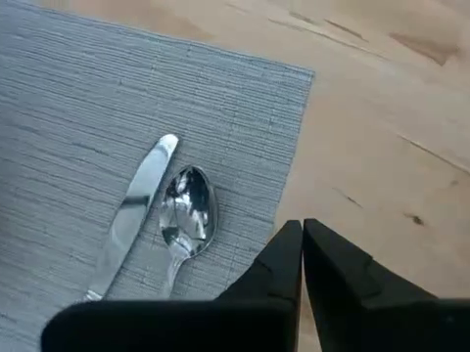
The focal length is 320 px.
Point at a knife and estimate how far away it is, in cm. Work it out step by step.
Position in the image: (130, 215)
Edge pixels: (116, 209), (143, 221)
Apparent size = sqrt((143 - 116)^2 + (221 - 209)^2) = 30 px
Physical size: about 2.1 cm
Distance = focal length * physical size / apparent size = 320 * 2.1 / 30 = 22.4 cm
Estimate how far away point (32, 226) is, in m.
0.223
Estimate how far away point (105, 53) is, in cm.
22.8
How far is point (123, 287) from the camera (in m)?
0.211
